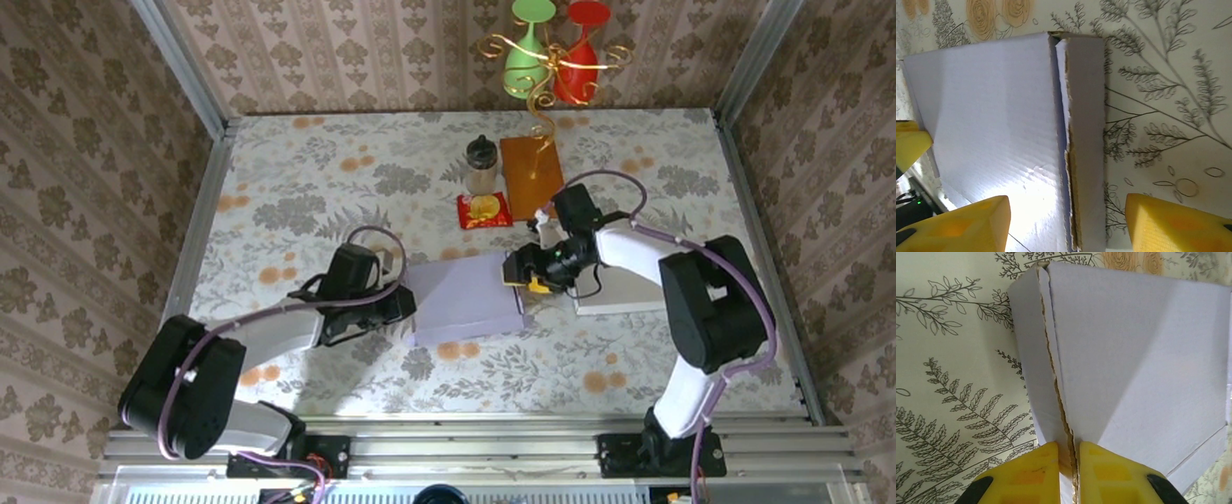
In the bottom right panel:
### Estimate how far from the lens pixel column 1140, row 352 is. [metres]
About 0.11 metres from the camera.

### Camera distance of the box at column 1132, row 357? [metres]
I'd estimate 0.11 metres.

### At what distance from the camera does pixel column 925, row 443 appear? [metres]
0.08 metres or so.

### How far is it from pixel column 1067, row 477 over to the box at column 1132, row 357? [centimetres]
That's roughly 7 centimetres.

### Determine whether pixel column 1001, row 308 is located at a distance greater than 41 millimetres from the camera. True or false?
true

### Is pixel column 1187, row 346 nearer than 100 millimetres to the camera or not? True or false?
false

